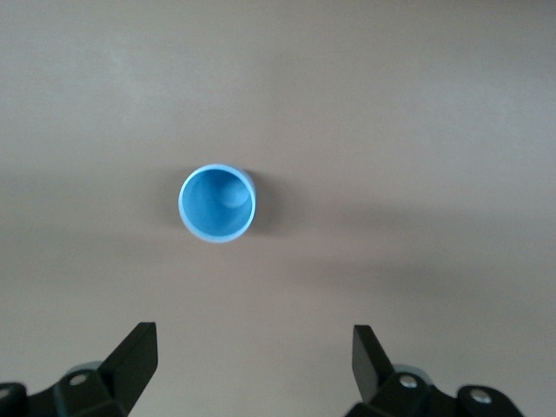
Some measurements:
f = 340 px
the point at (405, 117) z-depth (inches): 16.7
distance camera to the point at (389, 64) (inches): 16.2
the point at (36, 70) distance to camera (inches): 16.4
farther one between the point at (107, 360) and the point at (407, 41): point at (407, 41)
viewer distance to the point at (135, 189) (inches): 17.6
